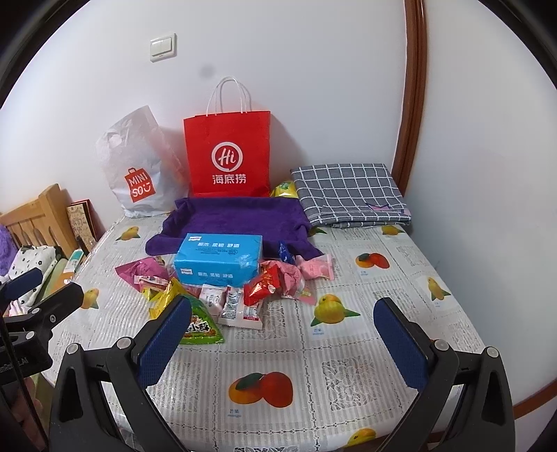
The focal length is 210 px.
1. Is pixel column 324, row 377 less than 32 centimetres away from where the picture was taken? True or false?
True.
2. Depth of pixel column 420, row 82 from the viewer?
45.8 centimetres.
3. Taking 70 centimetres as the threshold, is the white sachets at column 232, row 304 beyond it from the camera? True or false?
False.
